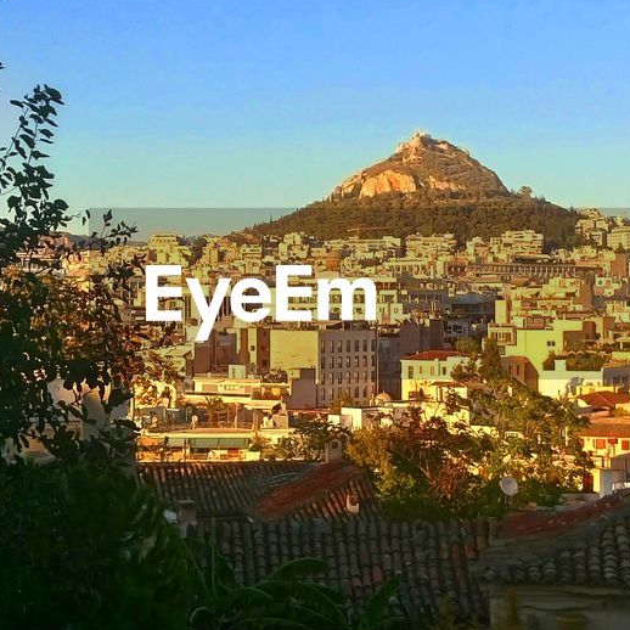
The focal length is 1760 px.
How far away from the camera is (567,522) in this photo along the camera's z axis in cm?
1547

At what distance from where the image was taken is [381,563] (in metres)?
19.2

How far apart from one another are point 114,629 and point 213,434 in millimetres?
66278

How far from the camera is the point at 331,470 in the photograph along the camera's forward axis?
27766 mm

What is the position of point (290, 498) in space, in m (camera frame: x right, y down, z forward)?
(-0.35, 2.60, 24.94)

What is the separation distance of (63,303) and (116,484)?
2679mm

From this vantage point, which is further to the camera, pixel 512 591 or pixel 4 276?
pixel 512 591

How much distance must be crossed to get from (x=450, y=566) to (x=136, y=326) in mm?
11125

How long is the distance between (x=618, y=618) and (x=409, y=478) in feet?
62.2

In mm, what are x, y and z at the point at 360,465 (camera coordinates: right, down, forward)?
(909, 2994, 35037)

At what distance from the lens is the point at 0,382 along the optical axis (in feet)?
21.1

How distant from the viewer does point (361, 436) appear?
128 ft

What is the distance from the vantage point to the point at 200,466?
3530 centimetres

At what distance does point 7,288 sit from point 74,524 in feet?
4.60

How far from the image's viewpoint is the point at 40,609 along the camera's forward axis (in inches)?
326

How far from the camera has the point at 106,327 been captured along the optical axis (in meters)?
7.73

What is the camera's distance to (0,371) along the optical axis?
21.1ft

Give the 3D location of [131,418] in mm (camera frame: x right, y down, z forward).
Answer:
(-874, 496, 8393)

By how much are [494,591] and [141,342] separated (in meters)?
6.44
